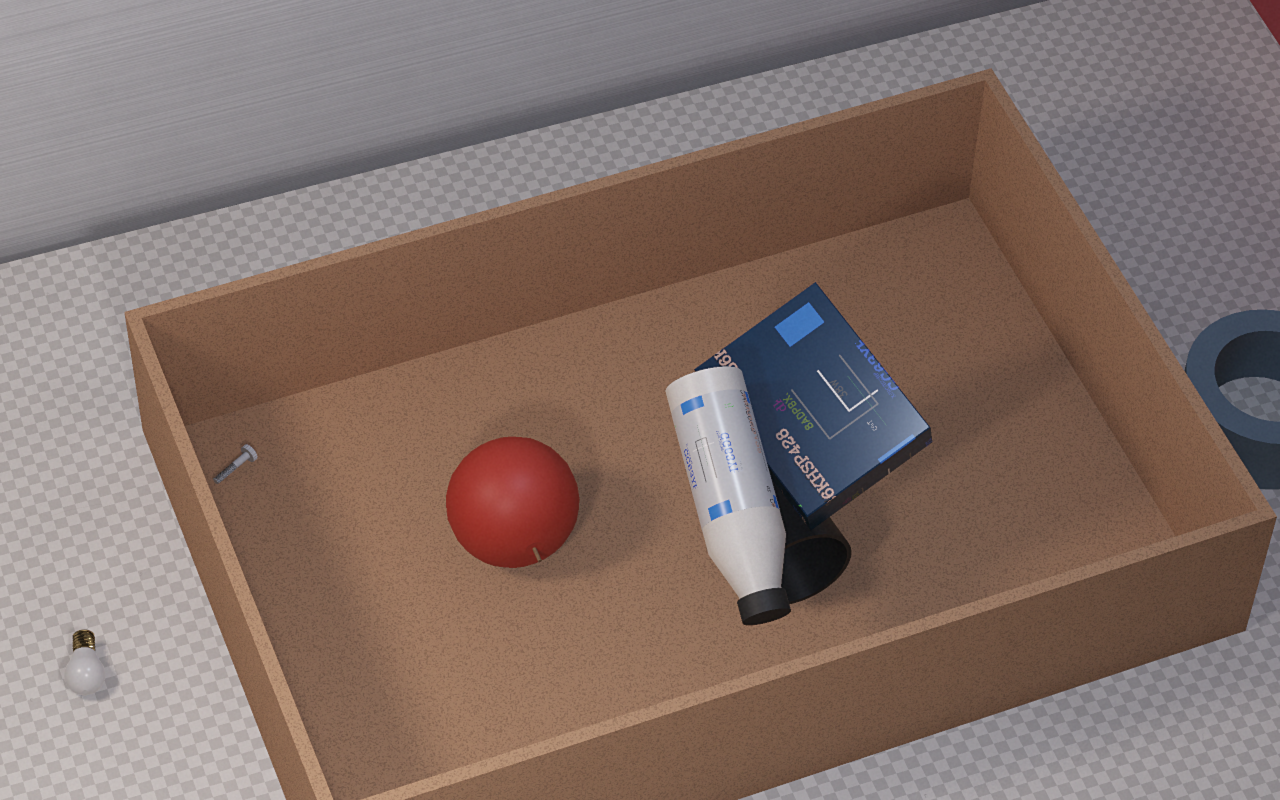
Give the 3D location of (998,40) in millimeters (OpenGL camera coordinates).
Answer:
(259, 260, -2459)

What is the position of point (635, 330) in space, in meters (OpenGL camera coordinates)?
(-0.003, 0.047, -2.279)

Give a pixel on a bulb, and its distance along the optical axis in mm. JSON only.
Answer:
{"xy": [84, 665], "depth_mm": 2076}

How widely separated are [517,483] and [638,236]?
236mm

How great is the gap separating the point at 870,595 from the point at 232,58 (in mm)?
555

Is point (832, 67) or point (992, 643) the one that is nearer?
point (992, 643)

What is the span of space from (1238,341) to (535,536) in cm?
49.0

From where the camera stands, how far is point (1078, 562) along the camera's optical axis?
2.165m

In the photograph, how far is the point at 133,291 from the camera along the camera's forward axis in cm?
229.6

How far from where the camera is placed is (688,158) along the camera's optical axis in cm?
221.8

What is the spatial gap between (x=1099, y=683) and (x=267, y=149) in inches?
26.83

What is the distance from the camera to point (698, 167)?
7.291 feet

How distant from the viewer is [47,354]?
7.415 feet

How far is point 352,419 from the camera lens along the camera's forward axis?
222.7 centimetres

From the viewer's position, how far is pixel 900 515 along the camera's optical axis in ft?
7.172

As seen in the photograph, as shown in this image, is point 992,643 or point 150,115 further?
point 150,115

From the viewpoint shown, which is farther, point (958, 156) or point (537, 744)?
point (958, 156)

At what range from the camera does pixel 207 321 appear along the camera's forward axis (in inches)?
84.71

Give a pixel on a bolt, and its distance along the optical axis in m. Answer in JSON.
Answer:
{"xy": [235, 464], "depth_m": 2.192}
